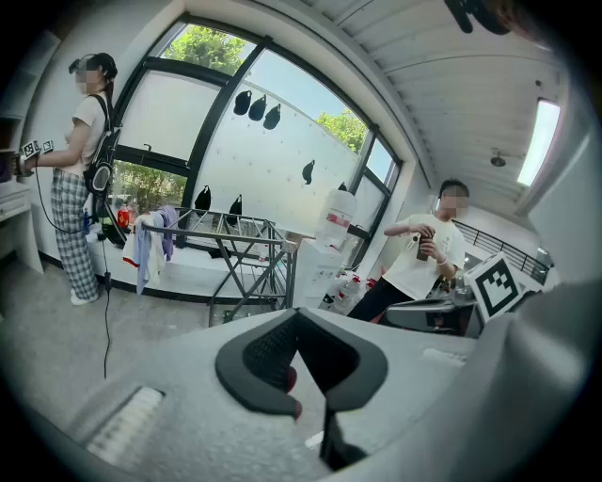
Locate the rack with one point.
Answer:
(240,249)

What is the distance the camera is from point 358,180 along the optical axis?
1717 mm

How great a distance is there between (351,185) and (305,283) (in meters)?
1.396

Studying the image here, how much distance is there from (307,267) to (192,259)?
0.953 metres

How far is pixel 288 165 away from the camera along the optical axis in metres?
1.332

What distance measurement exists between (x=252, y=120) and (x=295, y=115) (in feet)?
1.447

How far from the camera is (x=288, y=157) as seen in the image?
1.300 metres

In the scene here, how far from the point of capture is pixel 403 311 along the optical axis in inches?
6.08

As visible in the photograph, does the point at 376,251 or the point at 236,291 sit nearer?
the point at 236,291

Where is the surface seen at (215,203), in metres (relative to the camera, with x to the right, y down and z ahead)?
(-0.745, -0.327, 1.171)

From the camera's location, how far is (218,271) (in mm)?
1057

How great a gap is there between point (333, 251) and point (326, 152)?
1138 millimetres

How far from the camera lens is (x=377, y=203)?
215.9 cm

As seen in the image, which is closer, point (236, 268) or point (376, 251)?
point (236, 268)

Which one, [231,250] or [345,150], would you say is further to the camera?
[345,150]

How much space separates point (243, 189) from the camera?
4.061ft

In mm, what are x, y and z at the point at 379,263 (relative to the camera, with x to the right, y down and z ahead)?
(1372, 394, 2181)

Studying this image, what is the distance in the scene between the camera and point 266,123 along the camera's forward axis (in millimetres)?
1065
